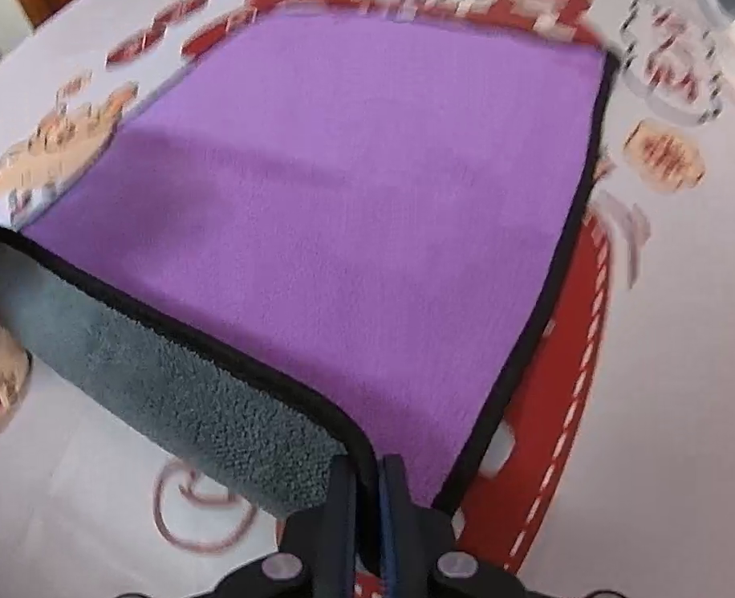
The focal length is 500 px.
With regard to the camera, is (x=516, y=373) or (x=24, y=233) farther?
(x=24, y=233)

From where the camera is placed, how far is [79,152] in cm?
30.1

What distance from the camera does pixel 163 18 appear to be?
409 mm

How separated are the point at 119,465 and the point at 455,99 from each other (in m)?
0.260

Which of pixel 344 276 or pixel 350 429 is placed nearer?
pixel 350 429

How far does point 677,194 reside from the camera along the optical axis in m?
0.226

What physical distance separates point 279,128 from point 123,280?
12.3 cm

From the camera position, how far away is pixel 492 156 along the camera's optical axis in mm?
242

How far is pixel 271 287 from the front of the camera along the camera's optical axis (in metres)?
0.214

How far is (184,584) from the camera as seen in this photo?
155mm

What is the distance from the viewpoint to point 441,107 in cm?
26.6

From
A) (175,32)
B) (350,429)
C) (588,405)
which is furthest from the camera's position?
(175,32)

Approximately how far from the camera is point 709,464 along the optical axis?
155 millimetres

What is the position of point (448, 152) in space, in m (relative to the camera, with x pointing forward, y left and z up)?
(0.246, -0.042, 0.077)

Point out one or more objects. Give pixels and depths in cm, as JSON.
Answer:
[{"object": "table", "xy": [724, 511], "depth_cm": 14.4}]

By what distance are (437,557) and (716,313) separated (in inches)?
7.66

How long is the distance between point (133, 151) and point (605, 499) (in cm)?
32.0

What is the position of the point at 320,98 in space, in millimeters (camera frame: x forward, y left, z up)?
(282, 28, 123)
